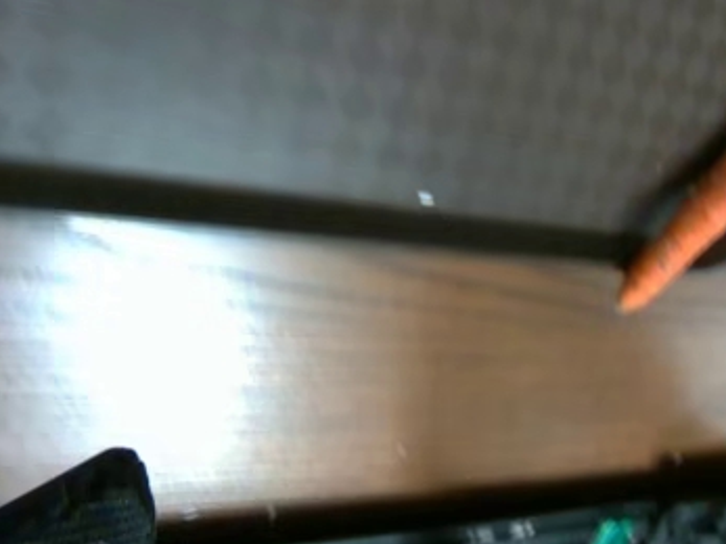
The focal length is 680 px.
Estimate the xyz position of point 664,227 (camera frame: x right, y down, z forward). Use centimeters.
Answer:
(14.9, -2.2, 31.8)

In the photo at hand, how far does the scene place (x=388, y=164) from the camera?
266mm

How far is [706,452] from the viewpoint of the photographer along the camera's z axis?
0.422 m

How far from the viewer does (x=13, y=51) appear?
216mm

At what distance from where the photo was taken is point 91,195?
24.2 cm

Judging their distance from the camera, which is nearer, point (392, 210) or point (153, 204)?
point (153, 204)

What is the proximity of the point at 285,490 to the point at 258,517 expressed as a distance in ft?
0.062

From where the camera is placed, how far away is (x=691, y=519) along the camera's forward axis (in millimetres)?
413

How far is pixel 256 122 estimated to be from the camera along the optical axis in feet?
0.803

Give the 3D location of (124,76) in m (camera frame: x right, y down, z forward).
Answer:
(-0.075, -0.063, 0.227)

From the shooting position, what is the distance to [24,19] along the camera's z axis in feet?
0.699

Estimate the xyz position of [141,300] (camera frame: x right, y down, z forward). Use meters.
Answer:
(-0.081, 0.010, 0.268)

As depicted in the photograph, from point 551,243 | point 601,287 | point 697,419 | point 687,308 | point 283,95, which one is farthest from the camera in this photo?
point 697,419

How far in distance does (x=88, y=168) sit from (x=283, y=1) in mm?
85

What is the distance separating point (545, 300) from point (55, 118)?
21.7 centimetres

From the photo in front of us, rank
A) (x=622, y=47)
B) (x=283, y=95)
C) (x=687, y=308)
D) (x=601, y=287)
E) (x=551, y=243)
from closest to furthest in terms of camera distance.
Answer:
(x=283, y=95) → (x=622, y=47) → (x=551, y=243) → (x=601, y=287) → (x=687, y=308)

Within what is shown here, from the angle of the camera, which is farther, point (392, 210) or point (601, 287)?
point (601, 287)

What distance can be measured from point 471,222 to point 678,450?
0.240 metres

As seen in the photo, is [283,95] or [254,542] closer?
[283,95]

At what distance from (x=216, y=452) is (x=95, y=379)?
0.063m

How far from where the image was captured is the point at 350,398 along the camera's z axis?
0.317 metres

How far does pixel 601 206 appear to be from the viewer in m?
0.303

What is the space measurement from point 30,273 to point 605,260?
0.766 ft
